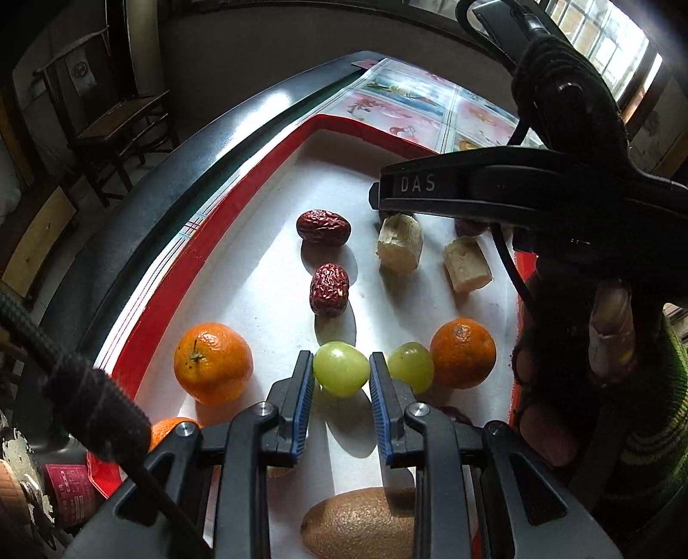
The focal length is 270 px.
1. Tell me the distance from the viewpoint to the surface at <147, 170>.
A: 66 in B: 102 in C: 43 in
C
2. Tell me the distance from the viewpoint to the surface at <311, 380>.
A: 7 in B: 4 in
B
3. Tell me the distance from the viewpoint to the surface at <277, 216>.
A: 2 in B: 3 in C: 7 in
C
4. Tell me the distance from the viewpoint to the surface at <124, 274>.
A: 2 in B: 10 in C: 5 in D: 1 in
C
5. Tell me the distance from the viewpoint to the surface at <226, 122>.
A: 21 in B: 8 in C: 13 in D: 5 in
B
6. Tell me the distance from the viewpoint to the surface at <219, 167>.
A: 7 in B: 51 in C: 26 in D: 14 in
A
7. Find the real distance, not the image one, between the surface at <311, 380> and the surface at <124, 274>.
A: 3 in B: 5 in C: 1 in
B
